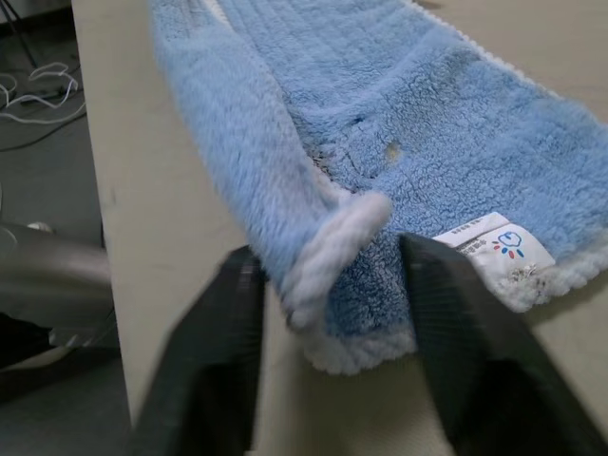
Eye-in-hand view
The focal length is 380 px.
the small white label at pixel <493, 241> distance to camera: 107 mm
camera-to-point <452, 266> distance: 78 mm
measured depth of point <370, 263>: 105 mm
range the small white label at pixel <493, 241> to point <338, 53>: 109 mm
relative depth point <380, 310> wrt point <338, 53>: -67 mm
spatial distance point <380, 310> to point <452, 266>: 28 mm
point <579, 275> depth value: 105 mm
